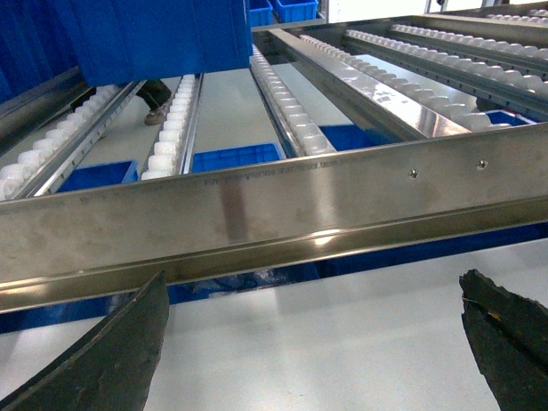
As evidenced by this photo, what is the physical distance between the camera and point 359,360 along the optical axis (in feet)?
1.030

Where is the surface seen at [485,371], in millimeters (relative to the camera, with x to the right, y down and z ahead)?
(56, 44, 93)

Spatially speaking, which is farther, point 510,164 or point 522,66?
point 522,66

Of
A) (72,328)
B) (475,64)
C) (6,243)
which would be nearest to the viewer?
(6,243)

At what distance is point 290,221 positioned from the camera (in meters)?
0.272

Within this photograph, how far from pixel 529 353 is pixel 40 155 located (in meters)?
0.442

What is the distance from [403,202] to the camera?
0.278 meters

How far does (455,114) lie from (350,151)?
0.491 feet

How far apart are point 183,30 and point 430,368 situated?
63.6cm

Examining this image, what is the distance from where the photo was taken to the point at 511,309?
0.261 ft

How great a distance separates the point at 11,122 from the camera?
48.3cm

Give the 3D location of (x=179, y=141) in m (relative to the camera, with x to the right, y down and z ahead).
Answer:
(-0.103, -0.069, 0.394)

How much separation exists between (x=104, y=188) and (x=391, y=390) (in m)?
0.273

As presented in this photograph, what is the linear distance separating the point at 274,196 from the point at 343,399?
18.0cm

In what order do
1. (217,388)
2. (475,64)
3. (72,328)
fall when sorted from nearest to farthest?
(217,388), (72,328), (475,64)

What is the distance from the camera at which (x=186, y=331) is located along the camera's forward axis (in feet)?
1.143

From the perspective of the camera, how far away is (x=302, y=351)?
32.4 cm

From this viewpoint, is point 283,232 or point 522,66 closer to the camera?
point 283,232

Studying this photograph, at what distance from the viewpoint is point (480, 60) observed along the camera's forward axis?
741 mm

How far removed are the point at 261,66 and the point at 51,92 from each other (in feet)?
1.191

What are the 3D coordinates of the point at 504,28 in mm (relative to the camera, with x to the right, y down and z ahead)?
(524, -404, 813)

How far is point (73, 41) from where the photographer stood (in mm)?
626

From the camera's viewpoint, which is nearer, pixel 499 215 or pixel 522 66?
pixel 499 215
